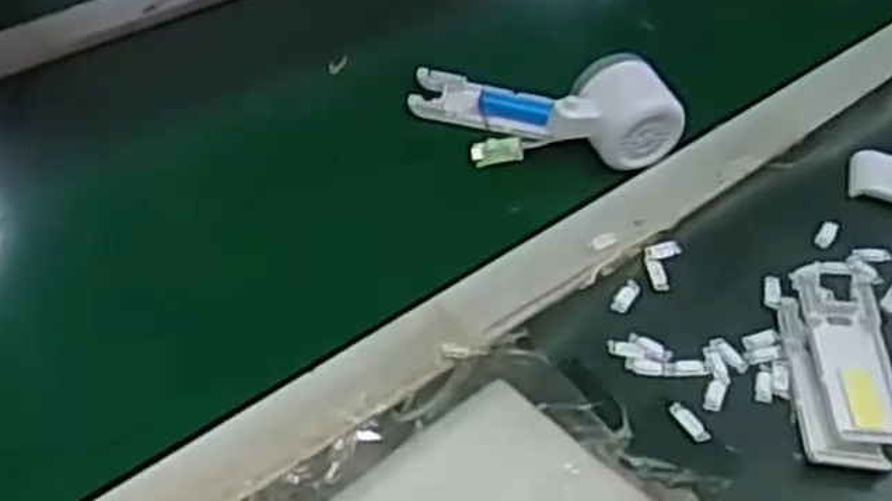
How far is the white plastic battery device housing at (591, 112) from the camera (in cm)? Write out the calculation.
Opposite edges: (408, 112), (684, 112)
Actual size: about 17.6 cm
Apparent size = 684 - 408 = 276 px
Focal length: about 1050 px
Distance from the camera = focal length * actual size / apparent size = 1050 * 17.6 / 276 = 67.0 cm
